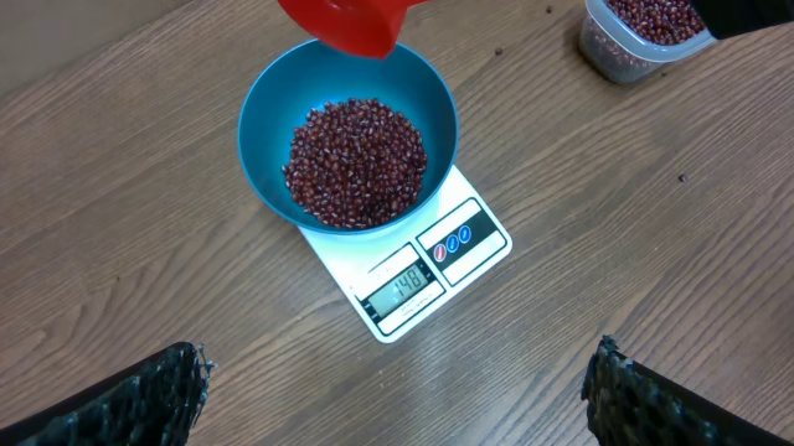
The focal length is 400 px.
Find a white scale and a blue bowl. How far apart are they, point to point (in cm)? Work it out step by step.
White scale: pixel (401, 268), depth ≈ 35.8 cm
Blue bowl: pixel (315, 76), depth ≈ 34.8 cm
Offset across the image ≈ 18.3 cm
Depth offset = 35.8 − 34.8 = 1.0 cm
Straight-line distance = √(offset across the image² + depth offset²) = √(18.3² + 1.0²) = 18.3 cm
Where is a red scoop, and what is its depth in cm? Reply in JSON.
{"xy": [356, 25], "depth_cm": 19.7}
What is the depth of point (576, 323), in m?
0.367
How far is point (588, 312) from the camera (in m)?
0.369
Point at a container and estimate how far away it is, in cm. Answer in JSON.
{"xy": [624, 56], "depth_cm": 38.1}
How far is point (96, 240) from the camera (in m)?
0.383
